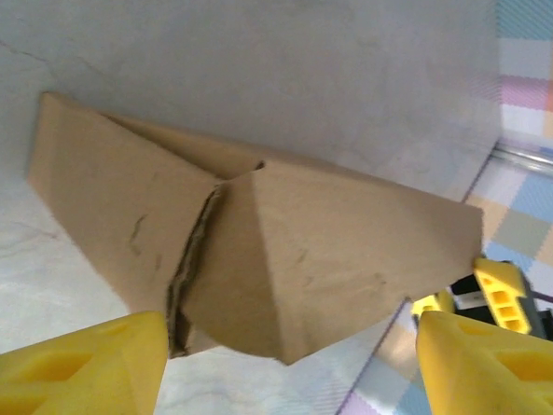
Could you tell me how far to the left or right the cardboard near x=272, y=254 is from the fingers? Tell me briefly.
Maybe 0.5 centimetres to the left.
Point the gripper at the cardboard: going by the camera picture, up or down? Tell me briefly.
Should be up.
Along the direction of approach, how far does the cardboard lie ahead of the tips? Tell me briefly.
Roughly 0.8 centimetres.
